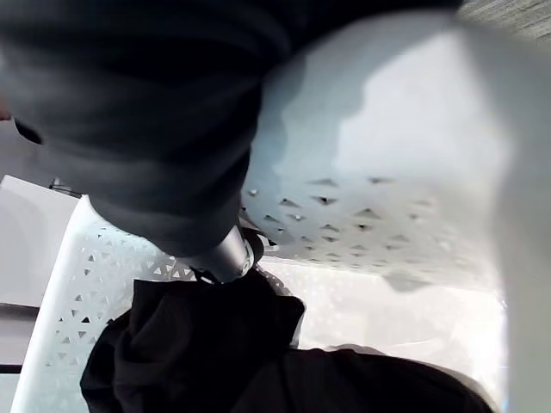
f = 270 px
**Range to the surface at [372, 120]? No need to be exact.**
8 cm.

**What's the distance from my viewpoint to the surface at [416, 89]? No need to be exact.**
7 cm.

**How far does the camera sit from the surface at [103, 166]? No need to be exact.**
7 cm.

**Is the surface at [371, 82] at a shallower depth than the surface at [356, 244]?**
Yes.

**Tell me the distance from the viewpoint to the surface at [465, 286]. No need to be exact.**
16 cm.

